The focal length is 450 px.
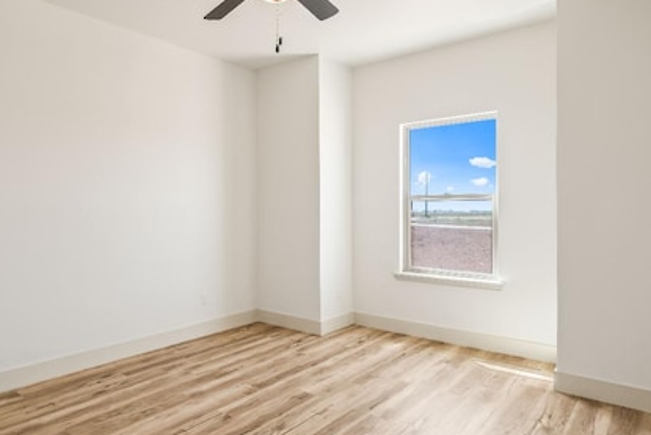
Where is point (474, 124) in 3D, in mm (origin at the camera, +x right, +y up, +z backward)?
(1368, 879, -4549)

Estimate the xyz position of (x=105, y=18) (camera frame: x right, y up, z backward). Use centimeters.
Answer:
(-182, 165, -348)

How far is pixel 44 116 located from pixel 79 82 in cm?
43

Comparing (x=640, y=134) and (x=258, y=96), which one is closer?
(x=640, y=134)

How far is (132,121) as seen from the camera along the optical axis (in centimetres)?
381

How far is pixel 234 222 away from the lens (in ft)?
16.0

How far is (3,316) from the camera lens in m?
2.91

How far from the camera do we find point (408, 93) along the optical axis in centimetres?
480

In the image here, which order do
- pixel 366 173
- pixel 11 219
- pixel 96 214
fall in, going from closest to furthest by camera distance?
1. pixel 11 219
2. pixel 96 214
3. pixel 366 173

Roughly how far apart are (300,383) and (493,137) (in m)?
2.82

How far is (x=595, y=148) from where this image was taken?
3.33m

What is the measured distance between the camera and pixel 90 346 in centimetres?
346

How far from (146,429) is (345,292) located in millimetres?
2838

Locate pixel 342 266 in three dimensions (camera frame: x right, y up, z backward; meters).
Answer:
(0.15, -0.53, -5.01)

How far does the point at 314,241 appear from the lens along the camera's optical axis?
15.4ft

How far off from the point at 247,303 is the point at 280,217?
3.43ft

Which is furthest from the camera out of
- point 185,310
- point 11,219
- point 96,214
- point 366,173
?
point 366,173

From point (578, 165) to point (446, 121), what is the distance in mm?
1492

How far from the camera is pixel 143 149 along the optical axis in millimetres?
3911

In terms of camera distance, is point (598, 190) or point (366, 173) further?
point (366, 173)

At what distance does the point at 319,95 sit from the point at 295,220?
1.32m

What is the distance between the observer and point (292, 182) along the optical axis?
485 cm

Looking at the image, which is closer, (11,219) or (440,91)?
(11,219)
